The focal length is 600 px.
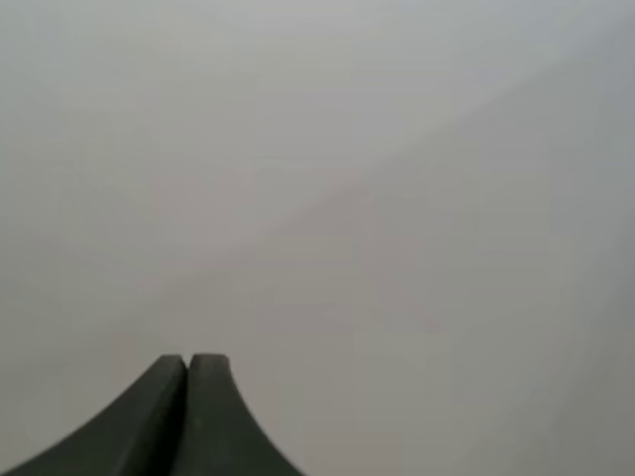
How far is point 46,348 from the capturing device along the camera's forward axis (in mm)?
326

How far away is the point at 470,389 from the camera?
15.99 inches

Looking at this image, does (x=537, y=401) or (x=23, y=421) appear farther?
(x=537, y=401)

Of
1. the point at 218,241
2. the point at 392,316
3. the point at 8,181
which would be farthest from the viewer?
the point at 392,316

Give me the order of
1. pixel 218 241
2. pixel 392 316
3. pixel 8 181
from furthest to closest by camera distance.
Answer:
pixel 392 316
pixel 218 241
pixel 8 181

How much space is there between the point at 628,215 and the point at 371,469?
23.0 centimetres

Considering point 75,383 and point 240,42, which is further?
point 75,383

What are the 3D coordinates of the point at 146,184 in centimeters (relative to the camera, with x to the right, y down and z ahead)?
(-9.1, -2.8, 30.7)

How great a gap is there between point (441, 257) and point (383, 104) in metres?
0.103

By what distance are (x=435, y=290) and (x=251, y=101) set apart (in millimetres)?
164

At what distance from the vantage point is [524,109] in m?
0.343

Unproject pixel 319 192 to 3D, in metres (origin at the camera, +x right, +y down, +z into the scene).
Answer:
(0.000, -0.026, 0.332)

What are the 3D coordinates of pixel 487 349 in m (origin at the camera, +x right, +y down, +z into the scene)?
(0.109, 0.072, 0.399)

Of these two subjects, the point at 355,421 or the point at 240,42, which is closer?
the point at 240,42

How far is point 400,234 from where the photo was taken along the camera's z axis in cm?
35.4

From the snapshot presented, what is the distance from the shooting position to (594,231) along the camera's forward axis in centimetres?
38.2

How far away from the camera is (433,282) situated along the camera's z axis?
0.373 m

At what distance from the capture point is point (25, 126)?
282mm

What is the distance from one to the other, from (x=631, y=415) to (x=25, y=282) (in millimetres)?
410

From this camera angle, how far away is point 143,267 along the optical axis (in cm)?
32.3

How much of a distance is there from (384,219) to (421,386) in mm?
120

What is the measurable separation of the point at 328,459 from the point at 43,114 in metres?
0.275

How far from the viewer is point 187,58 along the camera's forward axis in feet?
0.950
